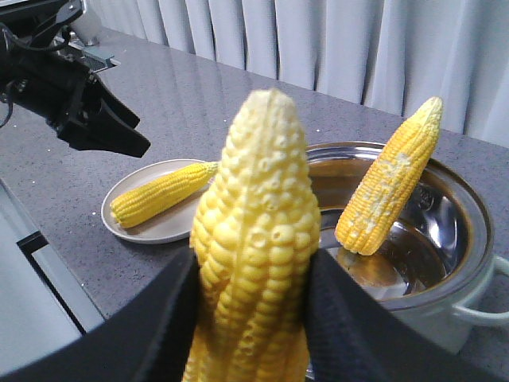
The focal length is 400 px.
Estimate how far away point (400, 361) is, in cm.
6.8
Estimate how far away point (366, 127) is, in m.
0.767
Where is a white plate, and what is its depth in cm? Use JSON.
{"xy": [170, 226], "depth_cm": 58.7}
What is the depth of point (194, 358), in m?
0.120
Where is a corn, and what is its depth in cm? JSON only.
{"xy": [380, 196], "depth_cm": 40.8}
